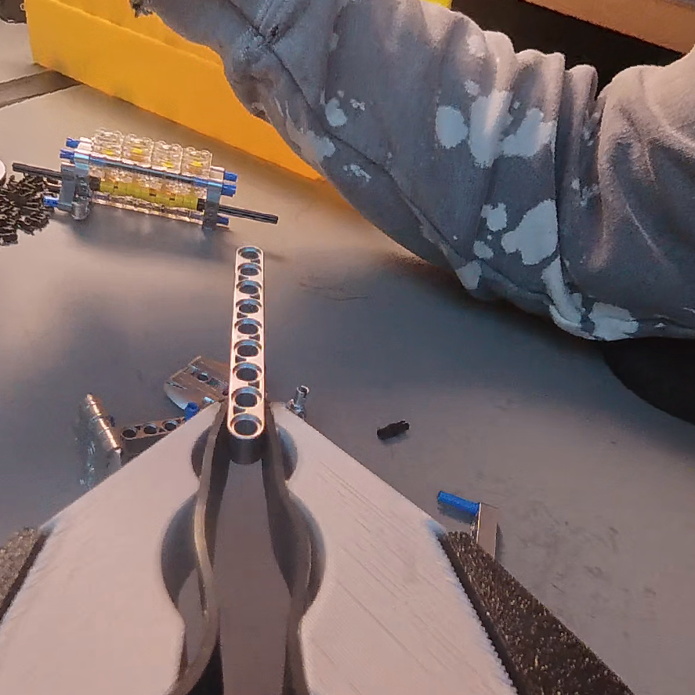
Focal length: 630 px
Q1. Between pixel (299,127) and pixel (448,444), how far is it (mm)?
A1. 181 mm.

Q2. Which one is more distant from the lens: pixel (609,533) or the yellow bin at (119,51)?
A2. The yellow bin at (119,51).

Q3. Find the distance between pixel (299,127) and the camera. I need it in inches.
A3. 14.0 in.

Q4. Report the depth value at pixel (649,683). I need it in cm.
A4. 21.9 cm.

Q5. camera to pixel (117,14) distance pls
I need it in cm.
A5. 49.0 cm.

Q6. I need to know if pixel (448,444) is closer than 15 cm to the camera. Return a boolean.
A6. False

